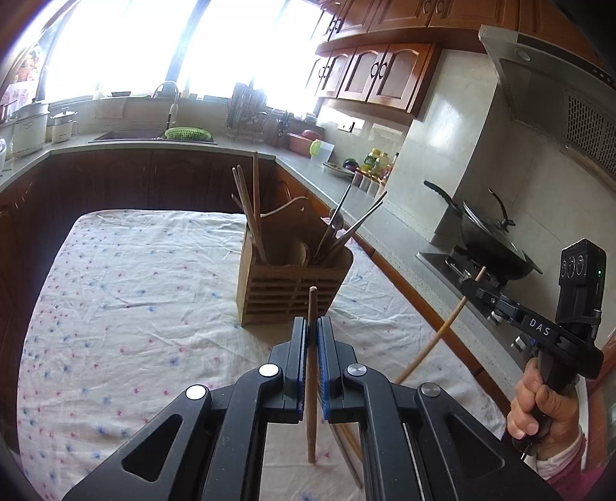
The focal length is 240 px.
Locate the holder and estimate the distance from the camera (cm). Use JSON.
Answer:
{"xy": [293, 285], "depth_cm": 32.5}

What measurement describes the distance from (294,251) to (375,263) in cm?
41.5

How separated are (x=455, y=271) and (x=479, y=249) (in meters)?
0.113

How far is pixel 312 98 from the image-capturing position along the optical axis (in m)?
1.754

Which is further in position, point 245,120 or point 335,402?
point 245,120

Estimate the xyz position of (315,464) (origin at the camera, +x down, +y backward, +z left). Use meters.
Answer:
(0.230, -0.200, -0.004)

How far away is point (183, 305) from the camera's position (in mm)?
328

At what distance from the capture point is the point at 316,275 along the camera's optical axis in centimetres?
32.9

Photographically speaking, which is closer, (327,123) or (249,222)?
(249,222)

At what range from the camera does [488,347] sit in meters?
0.392

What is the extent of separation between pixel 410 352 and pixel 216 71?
2086 mm

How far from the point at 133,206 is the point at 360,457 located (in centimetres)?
146.8

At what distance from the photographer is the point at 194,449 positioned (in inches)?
1.69

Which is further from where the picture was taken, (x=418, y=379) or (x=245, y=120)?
(x=245, y=120)

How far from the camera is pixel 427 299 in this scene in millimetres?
524

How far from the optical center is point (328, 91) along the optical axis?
128.5cm

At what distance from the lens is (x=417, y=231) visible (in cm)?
89.0

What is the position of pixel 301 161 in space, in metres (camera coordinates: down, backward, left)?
(-0.624, -1.356, 0.063)

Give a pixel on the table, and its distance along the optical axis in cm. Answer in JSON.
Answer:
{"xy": [127, 278], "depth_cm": 31.6}
